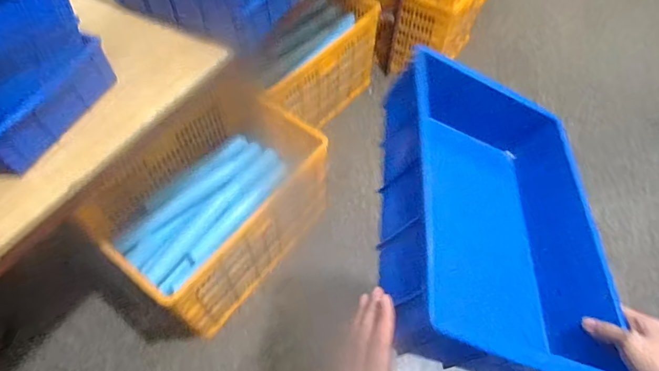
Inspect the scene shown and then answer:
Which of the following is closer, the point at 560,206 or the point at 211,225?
the point at 560,206

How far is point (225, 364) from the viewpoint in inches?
49.30

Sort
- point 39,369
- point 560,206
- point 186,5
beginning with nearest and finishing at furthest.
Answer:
1. point 560,206
2. point 186,5
3. point 39,369

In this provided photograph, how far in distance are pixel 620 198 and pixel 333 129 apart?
113.1 cm

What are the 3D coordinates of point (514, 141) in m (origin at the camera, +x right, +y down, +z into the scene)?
(0.293, -0.070, 0.657)

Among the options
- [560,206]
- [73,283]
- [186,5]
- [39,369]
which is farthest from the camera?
[73,283]

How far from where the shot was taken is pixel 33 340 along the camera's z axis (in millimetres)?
1322

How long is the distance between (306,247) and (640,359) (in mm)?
1092

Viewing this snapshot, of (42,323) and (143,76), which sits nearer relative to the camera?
(143,76)

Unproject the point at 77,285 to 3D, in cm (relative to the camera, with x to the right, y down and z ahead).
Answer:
(-85.5, 34.0, 140.5)

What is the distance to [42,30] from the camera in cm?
66.2

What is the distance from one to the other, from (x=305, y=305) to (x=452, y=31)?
1.208 m

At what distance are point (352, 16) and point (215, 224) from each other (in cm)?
101.2

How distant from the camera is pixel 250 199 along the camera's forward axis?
143.3cm

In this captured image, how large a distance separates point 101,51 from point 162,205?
67.0 centimetres

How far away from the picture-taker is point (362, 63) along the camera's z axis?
1742mm

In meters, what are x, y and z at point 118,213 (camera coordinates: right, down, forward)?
(-0.618, 0.081, 1.212)

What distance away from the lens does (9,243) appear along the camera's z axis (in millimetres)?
686

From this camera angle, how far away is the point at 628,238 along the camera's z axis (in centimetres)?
150.4

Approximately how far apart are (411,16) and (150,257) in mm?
1344

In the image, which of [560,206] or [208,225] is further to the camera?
[208,225]

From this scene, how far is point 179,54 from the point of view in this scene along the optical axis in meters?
0.945

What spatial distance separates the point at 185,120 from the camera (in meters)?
1.379
